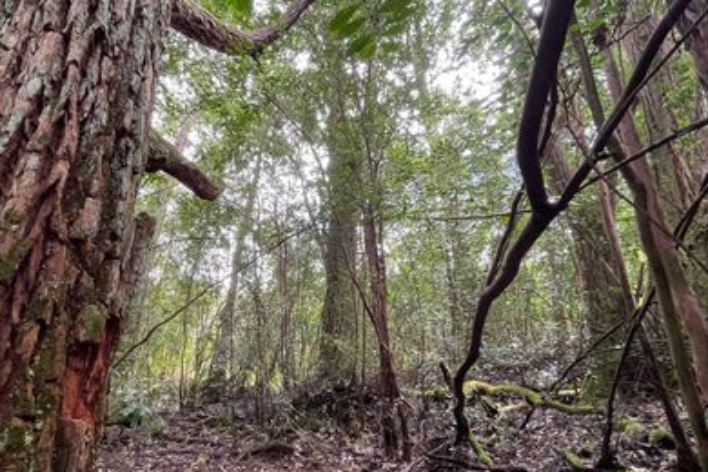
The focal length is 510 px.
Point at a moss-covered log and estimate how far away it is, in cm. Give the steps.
Pixel: (525, 396)
Endpoints: (465, 383), (598, 411)
Size in the image = √((598 - 465)² + (411 - 383)²) = 136 px
Physical size ≈ 111.6 cm
Distance = focal length · physical size / size in the image = 510 · 111.6 / 136 = 418.5 cm
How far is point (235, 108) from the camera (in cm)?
381.9
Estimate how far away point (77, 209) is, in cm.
125.3
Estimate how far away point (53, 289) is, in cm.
118.6
